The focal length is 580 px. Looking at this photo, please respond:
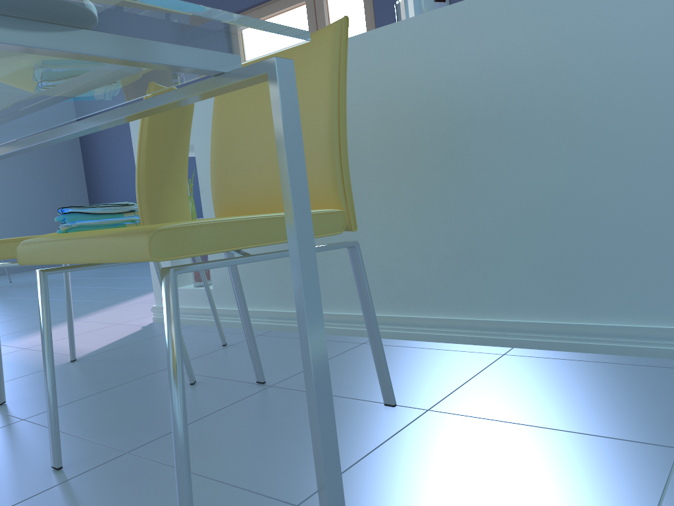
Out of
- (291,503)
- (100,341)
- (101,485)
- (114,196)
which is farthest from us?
(114,196)

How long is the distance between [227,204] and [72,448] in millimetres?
531

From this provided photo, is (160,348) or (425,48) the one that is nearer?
(425,48)

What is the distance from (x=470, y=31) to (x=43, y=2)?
3.42 ft

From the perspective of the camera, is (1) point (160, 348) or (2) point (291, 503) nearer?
(2) point (291, 503)

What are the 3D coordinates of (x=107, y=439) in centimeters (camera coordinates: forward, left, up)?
(107, 42, -34)

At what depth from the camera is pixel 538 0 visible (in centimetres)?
122

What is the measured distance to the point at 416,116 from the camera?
1.44 meters

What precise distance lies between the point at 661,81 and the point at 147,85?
93 centimetres

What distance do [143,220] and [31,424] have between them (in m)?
0.48

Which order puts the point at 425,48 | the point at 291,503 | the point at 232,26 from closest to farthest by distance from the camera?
the point at 232,26
the point at 291,503
the point at 425,48

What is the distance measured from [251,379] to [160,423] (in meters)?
0.26

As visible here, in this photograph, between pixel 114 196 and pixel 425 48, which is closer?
pixel 425 48

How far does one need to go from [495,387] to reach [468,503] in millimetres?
418

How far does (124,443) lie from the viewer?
104 centimetres

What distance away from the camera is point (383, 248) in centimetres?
155

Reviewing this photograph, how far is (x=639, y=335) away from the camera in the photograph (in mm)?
1184

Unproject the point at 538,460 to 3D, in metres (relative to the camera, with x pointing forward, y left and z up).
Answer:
(0.81, -0.28, -0.29)

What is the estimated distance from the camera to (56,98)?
848 millimetres

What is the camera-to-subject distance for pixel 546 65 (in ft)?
4.05

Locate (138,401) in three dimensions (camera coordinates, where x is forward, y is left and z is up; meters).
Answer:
(1.27, 0.43, -0.32)

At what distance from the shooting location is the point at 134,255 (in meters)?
0.71

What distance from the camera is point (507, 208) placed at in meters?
1.33
